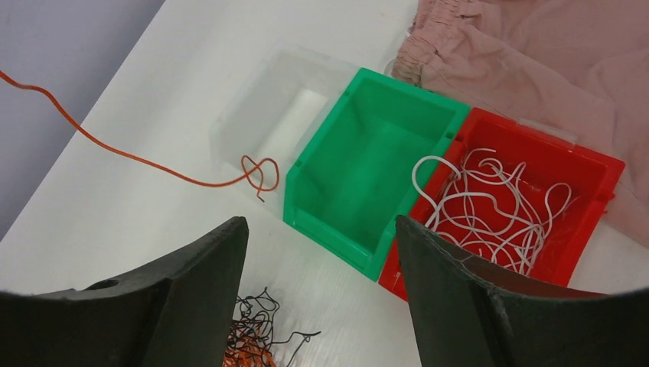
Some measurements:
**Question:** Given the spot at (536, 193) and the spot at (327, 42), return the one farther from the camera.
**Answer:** the spot at (327, 42)

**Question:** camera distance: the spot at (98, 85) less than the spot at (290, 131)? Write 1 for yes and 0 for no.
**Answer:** 0

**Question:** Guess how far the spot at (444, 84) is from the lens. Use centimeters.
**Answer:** 35 cm

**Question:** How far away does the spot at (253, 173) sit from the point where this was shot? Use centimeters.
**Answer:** 43 cm

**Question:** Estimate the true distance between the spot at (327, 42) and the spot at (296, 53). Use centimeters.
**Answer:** 11 cm

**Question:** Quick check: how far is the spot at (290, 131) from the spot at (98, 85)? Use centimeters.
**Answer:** 44 cm

